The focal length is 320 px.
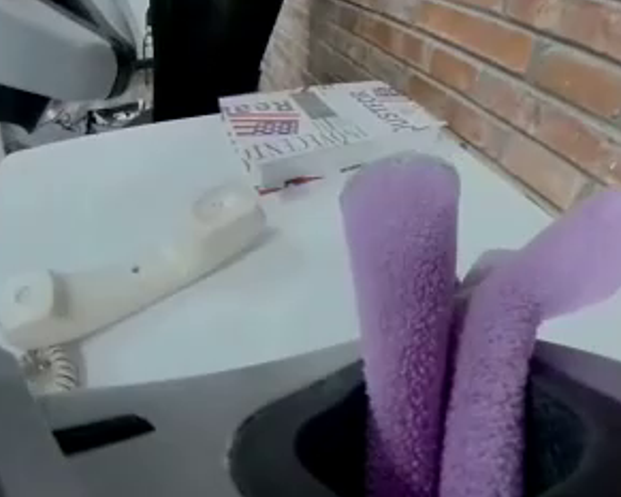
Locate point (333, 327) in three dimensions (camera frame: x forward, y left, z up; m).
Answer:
(0.236, -0.015, -0.055)

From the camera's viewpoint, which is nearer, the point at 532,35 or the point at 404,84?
the point at 532,35

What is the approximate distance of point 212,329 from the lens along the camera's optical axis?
24.0cm

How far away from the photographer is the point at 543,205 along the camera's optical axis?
0.30 metres

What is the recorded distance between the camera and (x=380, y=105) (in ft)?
1.34

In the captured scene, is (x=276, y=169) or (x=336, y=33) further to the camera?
(x=336, y=33)

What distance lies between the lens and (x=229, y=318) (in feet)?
0.80

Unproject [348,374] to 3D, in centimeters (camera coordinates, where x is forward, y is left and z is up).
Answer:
(8.8, -0.9, -3.4)

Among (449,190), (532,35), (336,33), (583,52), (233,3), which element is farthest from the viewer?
(336,33)

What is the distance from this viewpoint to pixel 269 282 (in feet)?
0.87

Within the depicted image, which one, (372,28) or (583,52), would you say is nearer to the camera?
(583,52)

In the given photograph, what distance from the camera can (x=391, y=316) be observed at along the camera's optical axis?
79mm

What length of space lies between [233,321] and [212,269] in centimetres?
5.0

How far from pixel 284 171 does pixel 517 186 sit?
27.4 cm

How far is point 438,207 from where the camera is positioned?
0.270ft

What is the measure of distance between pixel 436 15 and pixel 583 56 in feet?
0.81

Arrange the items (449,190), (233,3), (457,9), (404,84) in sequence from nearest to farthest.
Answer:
1. (449,190)
2. (457,9)
3. (404,84)
4. (233,3)

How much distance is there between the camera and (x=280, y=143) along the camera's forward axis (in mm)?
336

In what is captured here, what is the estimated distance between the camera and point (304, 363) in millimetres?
95

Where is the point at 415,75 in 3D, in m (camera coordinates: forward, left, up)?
(0.450, -0.152, 0.276)

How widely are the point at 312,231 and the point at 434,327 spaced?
0.23 meters

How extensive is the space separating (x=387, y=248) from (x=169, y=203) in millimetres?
297

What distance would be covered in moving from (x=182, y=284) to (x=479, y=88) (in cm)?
38.5
